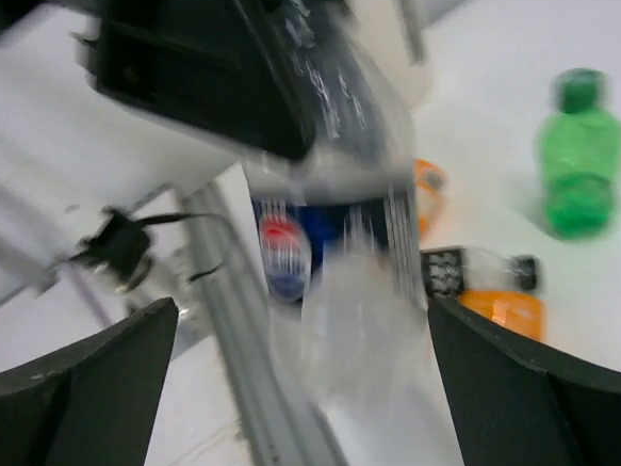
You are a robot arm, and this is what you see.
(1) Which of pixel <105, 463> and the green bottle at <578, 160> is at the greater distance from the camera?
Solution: the green bottle at <578, 160>
